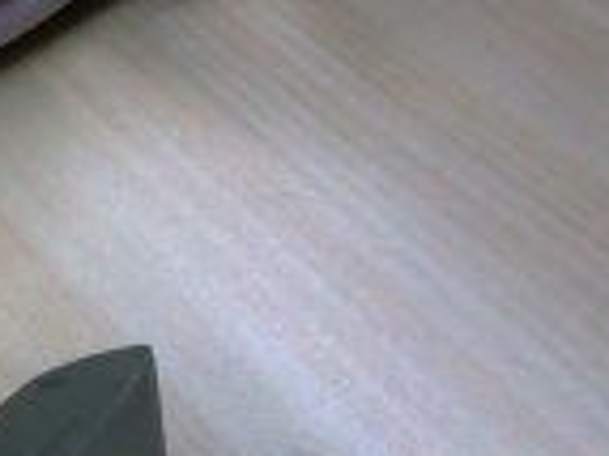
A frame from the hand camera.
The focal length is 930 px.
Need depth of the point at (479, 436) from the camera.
Relative to the camera, the point at (479, 436) sits at a depth of 10.2 cm.

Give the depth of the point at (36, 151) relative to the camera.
The distance between the lens and the point at (36, 151) is 13.7 cm.

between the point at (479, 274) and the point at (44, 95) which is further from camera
Of the pair the point at (479, 274) and the point at (44, 95), the one farther out is the point at (44, 95).

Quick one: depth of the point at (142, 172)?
From the viewpoint of this photo, the point at (142, 172) is 13.2 cm away.

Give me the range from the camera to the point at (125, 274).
In this image, the depth of the point at (125, 274) is roughly 12.3 cm.

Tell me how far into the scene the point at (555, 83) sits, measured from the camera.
In this image, the depth of the point at (555, 83) is roughly 13.1 cm.

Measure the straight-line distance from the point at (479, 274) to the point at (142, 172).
The 3D distance between the point at (479, 274) and the point at (142, 172) comes to 4.8 cm.

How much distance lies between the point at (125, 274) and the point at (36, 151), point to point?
Going straight from the point at (125, 274) to the point at (36, 151) covers 2.6 cm.

